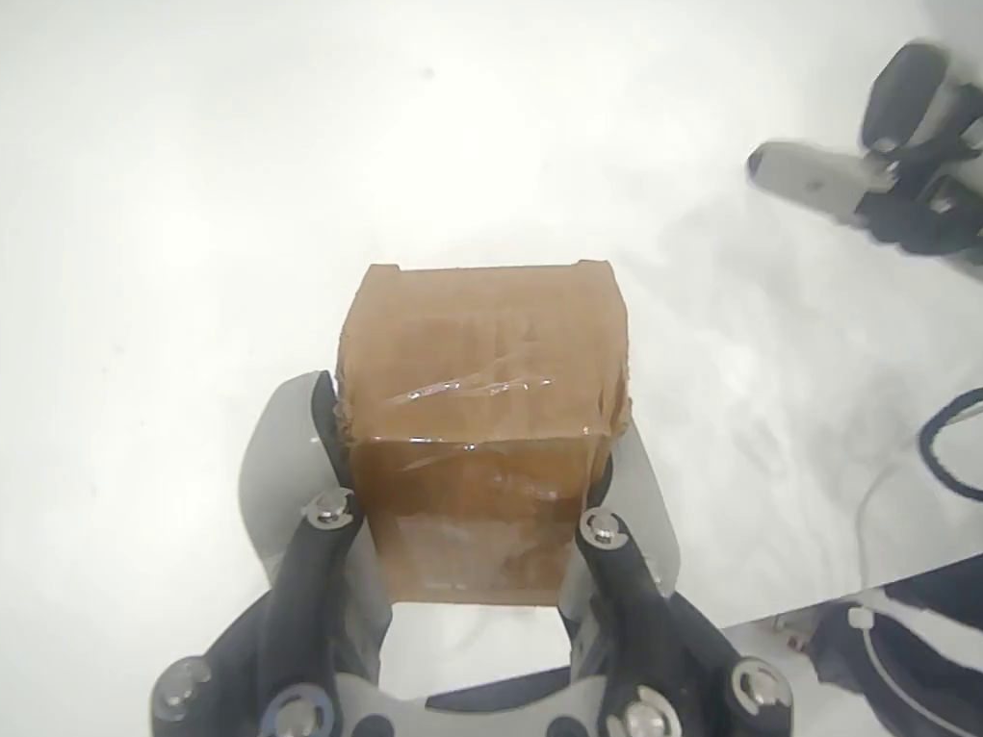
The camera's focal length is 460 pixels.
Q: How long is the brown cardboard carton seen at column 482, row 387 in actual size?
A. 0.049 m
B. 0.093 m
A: B. 0.093 m
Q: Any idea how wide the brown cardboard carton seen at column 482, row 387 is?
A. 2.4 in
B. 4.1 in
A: A. 2.4 in
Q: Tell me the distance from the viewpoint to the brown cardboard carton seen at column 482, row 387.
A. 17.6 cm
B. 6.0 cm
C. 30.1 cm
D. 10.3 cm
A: D. 10.3 cm
